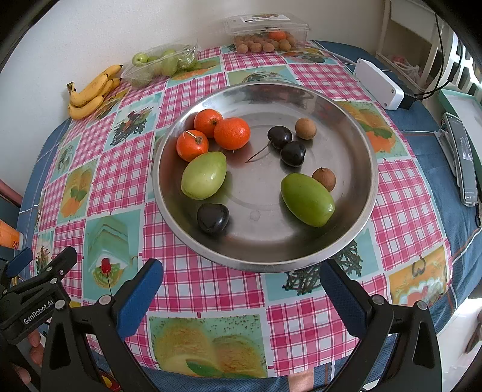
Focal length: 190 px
> Out of the metal bowl at (263, 237) and the dark fruit at (213, 216), which is the smaller object in actual size?
The dark fruit.
> If the robot picked up the dark fruit at (213, 216), would it need to carry it left or right to reach the deeper green oval fruit at (305, 196)?
Right.
> in terms of distance from the camera, is the deeper green oval fruit at (305, 196) farther or closer than the round tan longan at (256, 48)?
Closer.
> Which way, closer to the camera or farther from it, must the dark fruit at (213, 216) be carried to arrive at the round tan longan?
Farther.
> to bring the metal bowl at (263, 237) to the round tan longan, closer to camera or farther from camera?
Farther.
